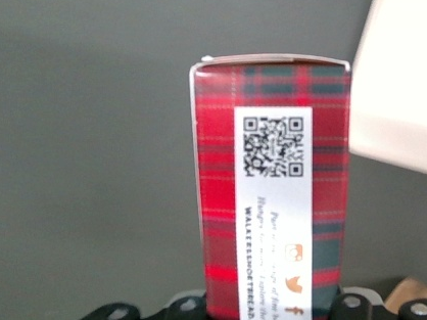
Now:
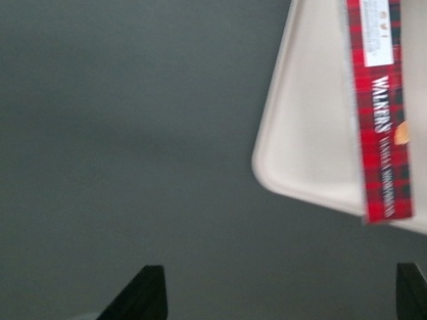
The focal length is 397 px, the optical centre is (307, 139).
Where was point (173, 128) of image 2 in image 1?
hidden
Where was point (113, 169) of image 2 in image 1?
hidden
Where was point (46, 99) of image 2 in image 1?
[145, 67]
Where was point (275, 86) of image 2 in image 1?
[359, 55]
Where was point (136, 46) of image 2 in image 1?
[232, 18]
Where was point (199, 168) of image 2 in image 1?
hidden
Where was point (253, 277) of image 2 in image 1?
hidden
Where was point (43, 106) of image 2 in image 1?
[141, 73]
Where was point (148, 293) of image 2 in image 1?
on the gripper
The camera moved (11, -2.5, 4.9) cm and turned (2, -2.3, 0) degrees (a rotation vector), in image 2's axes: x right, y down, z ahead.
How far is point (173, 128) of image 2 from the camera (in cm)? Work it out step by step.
Match in image 1: hidden, so can't triangulate
Estimated depth ≈ 42.5 cm
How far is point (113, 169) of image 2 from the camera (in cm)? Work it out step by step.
Match in image 1: hidden, so can't triangulate
Estimated depth ≈ 43.9 cm
